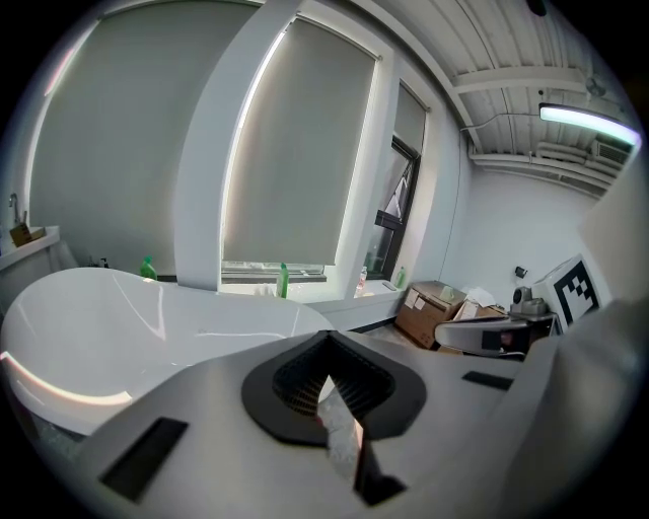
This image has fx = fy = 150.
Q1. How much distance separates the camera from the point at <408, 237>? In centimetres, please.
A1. 148.6

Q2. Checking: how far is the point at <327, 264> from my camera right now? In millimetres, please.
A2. 1103

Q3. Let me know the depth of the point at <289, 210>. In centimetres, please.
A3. 86.0

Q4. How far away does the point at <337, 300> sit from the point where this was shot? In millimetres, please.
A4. 1021

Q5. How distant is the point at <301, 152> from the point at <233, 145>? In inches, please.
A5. 14.7

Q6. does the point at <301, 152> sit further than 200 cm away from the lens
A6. No

